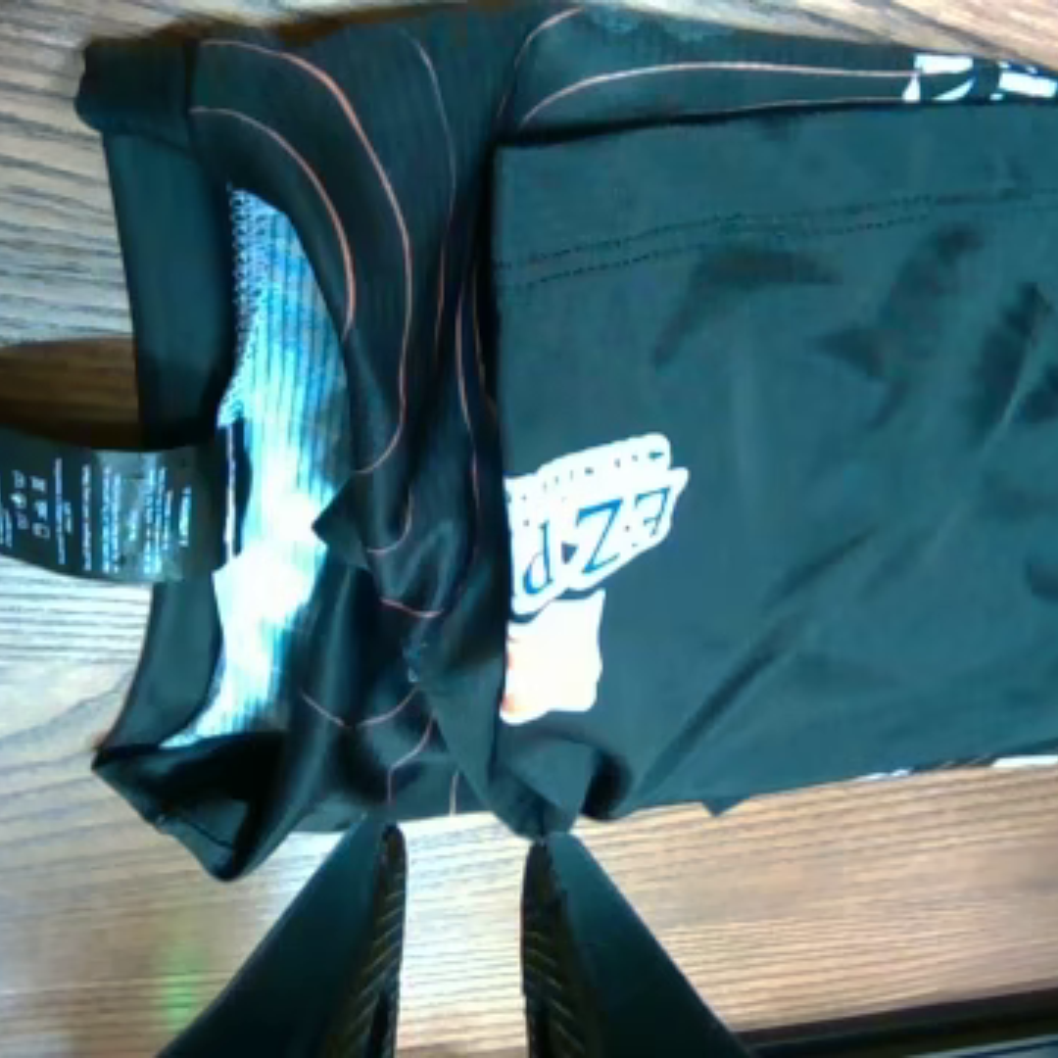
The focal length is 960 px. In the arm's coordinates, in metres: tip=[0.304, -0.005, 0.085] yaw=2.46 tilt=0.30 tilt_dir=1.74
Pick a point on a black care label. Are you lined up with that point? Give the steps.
Black care label: at (110, 515)
Going straight down, the gripper lands at: (361, 466)
Gap right in the picture ~ -0.041 m
Gap up in the picture ~ -0.009 m
Picture right, in the arm's axes = (cos(yaw), sin(yaw)) = (cos(2.46), sin(2.46)) = (-0.777, 0.630)
Picture up, in the arm's axes = (-sin(yaw), cos(yaw)) = (-0.630, -0.777)
Move = gap right * picture right + gap up * picture up = -0.041 * (-0.777, 0.630) + (-0.009) * (-0.630, -0.777) = (0.038, -0.019) m
Target = tip + move = (0.304, -0.005) + (0.038, -0.019) = (0.342, -0.024) m
Distance to move = sqrt(0.038**2 + (-0.019)**2) = 0.042 m
Lined up (within 0.02 m)? 0.042 >= 0.02, so no
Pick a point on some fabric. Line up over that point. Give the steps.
Fabric: at (889, 333)
Going straight down, the gripper lands at: (361, 466)
Gap right in the picture ~ 0.104 m
Gap up in the picture ~ 0.006 m
Picture right, in the arm's axes = (cos(yaw), sin(yaw)) = (cos(2.46), sin(2.46)) = (-0.777, 0.630)
Picture up, in the arm's axes = (-sin(yaw), cos(yaw)) = (-0.630, -0.777)
Move = gap right * picture right + gap up * picture up = 0.104 * (-0.777, 0.630) + 0.006 * (-0.630, -0.777) = (-0.085, 0.061) m
Target = tip + move = (0.304, -0.005) + (-0.085, 0.061) = (0.219, 0.056) m
Distance to move = sqrt((-0.085)**2 + 0.061**2) = 0.105 m
Lined up already (within 0.02 m)? 0.105 >= 0.02, so no
